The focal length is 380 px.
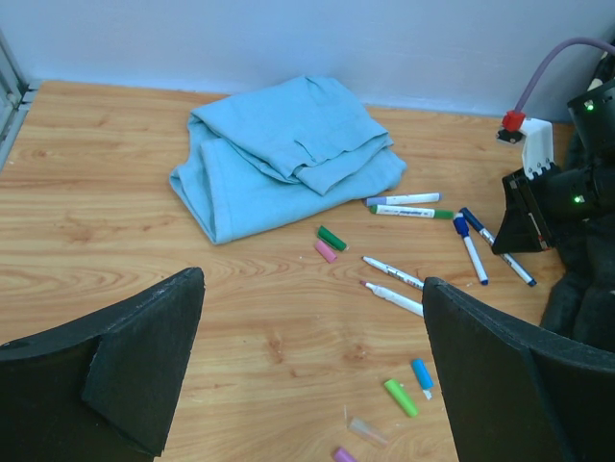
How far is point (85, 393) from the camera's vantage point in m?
0.07

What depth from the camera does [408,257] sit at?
1.618ft

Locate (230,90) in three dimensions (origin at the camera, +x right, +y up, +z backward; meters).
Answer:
(-0.139, 0.240, -0.625)

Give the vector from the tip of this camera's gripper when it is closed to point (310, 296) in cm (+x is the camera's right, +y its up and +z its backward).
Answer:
(-0.2, -5.4, -28.7)

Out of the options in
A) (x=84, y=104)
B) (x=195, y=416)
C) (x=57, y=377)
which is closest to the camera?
(x=57, y=377)

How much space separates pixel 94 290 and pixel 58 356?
37.9cm

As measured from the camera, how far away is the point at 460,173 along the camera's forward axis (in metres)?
0.61

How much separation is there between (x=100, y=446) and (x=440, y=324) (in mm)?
102

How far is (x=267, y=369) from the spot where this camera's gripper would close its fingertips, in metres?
0.27

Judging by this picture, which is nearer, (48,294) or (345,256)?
(48,294)

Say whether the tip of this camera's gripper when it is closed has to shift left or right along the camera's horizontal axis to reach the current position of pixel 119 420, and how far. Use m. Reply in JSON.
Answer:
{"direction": "left", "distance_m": 0.045}

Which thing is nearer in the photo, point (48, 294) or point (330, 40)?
point (48, 294)

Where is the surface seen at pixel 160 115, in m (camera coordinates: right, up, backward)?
(-0.229, 0.179, -0.559)

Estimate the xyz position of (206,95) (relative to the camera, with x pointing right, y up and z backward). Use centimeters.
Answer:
(-17.3, 22.3, -60.2)

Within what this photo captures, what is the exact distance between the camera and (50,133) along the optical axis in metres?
0.50

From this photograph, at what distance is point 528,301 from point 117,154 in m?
0.58

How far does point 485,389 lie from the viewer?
0.305ft

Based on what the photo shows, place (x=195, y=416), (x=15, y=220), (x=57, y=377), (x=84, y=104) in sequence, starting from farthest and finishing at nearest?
(x=84, y=104), (x=15, y=220), (x=195, y=416), (x=57, y=377)

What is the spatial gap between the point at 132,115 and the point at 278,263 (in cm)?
32.2

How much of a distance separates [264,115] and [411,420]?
0.43 metres

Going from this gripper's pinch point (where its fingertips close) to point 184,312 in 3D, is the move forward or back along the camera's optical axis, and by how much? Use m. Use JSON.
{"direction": "back", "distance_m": 0.020}

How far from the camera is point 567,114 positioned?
29.92 inches

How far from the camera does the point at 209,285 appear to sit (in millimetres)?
421

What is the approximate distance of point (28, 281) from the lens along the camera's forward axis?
1.270 ft

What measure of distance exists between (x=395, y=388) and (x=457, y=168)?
38.2 centimetres

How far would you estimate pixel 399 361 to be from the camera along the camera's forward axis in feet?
1.35
